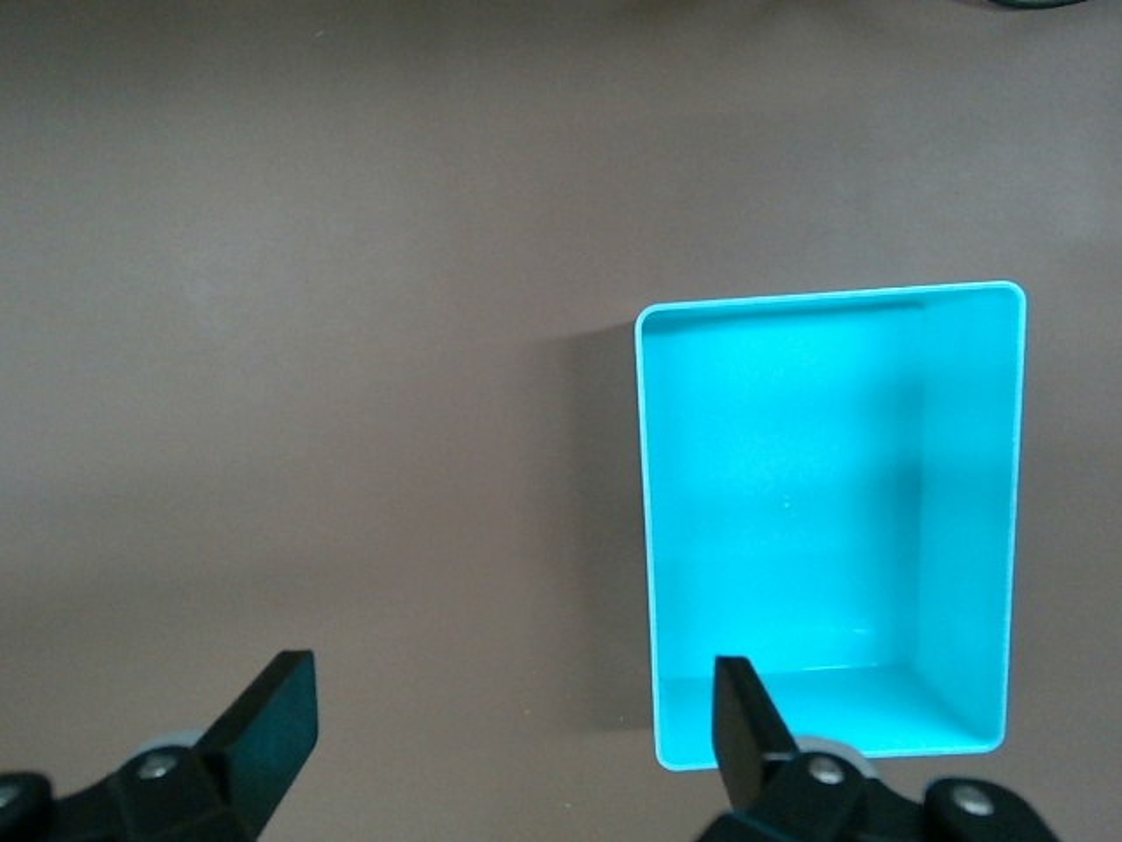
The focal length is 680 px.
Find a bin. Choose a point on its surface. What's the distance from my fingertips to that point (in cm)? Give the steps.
Where the fingertips would meet: at (520, 670), depth ~ 16.4 cm
Bin: at (826, 527), depth ~ 53.8 cm
Forward = object depth - fingertip depth = 53.8 - 16.4 = 37.4 cm
Right of the fingertips ~ 21.8 cm
Down from the fingertips ~ 2.2 cm
Total distance = sqrt(forward**2 + right**2 + down**2) = sqrt(37.4**2 + 21.8**2 + 2.2**2) = 43.3 cm
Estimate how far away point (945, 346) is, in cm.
49.6
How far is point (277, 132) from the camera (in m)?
0.500
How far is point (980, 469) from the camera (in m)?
0.463
